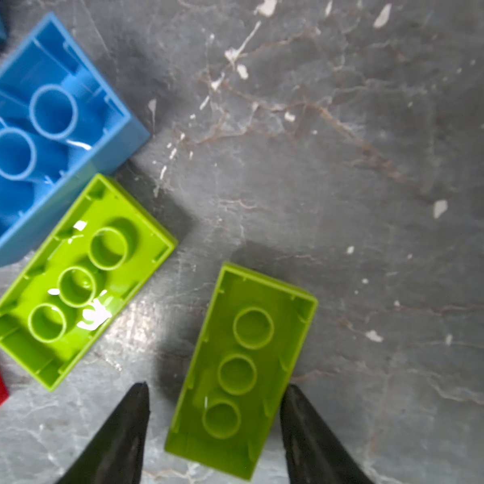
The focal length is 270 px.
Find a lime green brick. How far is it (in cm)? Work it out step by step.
Pixel: (107, 246)
Edges: (12, 356), (140, 205)
Size in the image = √((140 - 12)² + (356 - 205)²) = 198 px
True size ≈ 6.5 cm
Depth = focal length · true size / size in the image = 270 · 6.5 / 198 = 8.9 cm
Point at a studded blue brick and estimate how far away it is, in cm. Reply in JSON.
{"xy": [45, 128], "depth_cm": 7.5}
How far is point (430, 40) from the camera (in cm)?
8.7
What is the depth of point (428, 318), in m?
0.098
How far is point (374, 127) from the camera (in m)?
0.091
